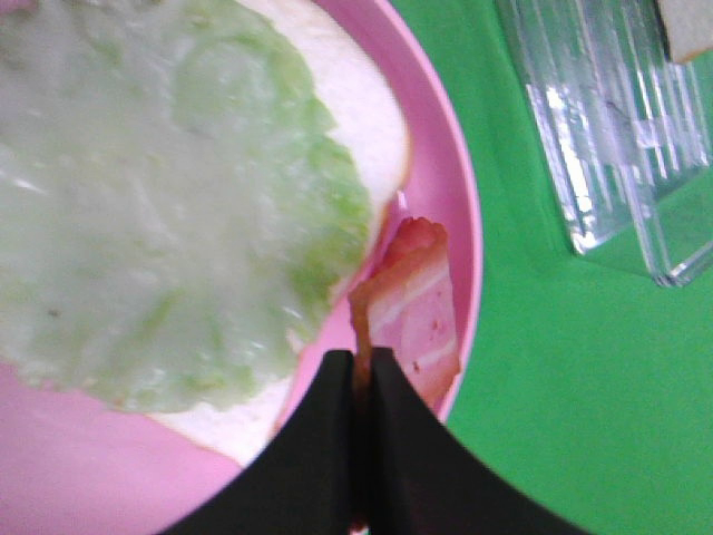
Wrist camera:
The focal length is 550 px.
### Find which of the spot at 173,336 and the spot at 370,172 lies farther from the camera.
the spot at 370,172

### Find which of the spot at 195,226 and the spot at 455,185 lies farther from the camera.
the spot at 455,185

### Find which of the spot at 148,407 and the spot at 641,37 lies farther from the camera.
the spot at 641,37

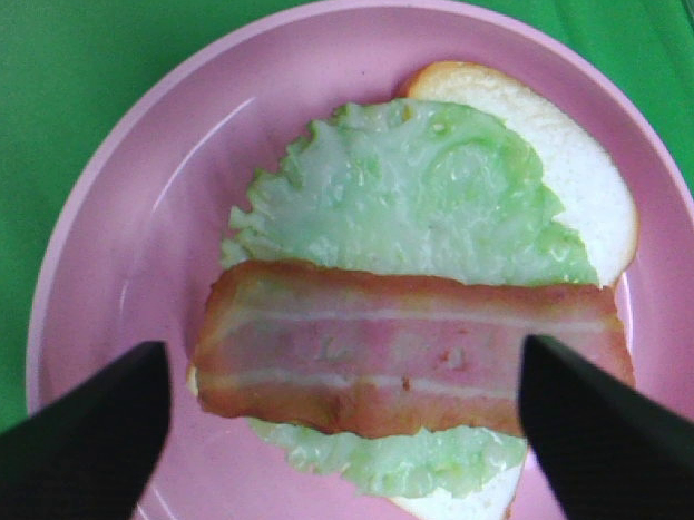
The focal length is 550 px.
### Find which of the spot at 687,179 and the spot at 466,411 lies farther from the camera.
the spot at 687,179

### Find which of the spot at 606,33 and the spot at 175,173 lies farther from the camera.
the spot at 606,33

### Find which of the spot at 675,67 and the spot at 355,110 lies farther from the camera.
the spot at 675,67

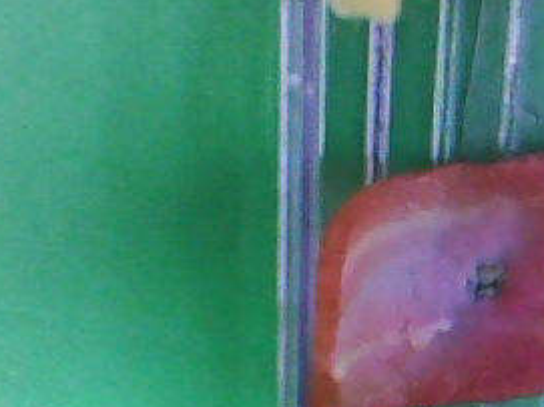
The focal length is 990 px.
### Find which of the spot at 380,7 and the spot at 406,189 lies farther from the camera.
the spot at 406,189

